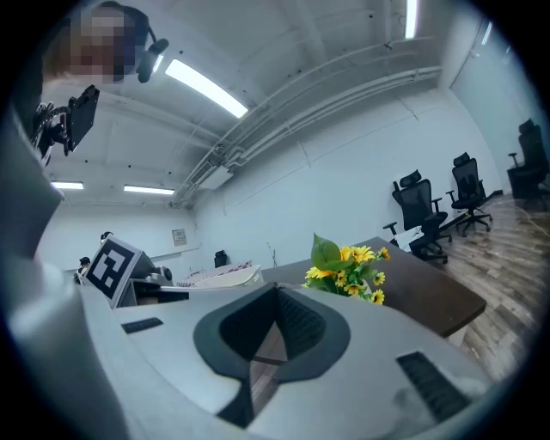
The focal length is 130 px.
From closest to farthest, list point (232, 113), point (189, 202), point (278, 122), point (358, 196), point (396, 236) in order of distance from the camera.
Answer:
point (396, 236), point (232, 113), point (358, 196), point (278, 122), point (189, 202)

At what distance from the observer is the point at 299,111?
2.196 metres

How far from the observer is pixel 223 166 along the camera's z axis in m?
2.628

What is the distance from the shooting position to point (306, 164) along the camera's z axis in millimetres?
2362

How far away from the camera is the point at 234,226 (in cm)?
329.5

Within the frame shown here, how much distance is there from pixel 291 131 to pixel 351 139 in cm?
108.8

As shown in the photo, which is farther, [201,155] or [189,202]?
[189,202]

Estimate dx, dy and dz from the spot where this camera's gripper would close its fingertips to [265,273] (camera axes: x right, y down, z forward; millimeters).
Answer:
(-73, 371, 816)

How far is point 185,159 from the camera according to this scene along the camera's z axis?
258.4 centimetres

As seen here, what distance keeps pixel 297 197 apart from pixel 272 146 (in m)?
1.310

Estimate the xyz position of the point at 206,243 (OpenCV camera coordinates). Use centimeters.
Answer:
(-227.4, 87.7, 393.4)

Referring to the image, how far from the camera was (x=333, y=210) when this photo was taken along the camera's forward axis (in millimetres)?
2164

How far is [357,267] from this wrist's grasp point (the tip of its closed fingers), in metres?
0.205

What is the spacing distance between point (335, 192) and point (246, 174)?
209.4 cm

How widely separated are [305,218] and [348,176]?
1078mm

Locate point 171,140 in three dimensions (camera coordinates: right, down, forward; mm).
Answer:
(-2092, -1537, 1959)

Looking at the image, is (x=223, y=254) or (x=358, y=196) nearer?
(x=358, y=196)

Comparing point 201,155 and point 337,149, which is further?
point 201,155

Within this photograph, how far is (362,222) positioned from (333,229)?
0.514 m

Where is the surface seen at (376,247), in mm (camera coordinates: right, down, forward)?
(515, 158, 555)

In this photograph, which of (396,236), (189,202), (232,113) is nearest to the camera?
(396,236)

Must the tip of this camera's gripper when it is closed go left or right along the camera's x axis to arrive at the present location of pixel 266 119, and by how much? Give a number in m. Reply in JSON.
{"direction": "left", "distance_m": 0.165}

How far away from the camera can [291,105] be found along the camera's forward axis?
2228 mm

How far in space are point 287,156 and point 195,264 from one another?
425.6 cm

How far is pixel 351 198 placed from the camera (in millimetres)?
2011

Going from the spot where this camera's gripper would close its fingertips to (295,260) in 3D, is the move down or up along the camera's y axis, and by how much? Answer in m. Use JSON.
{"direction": "down", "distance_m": 0.829}

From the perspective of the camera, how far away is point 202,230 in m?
4.055
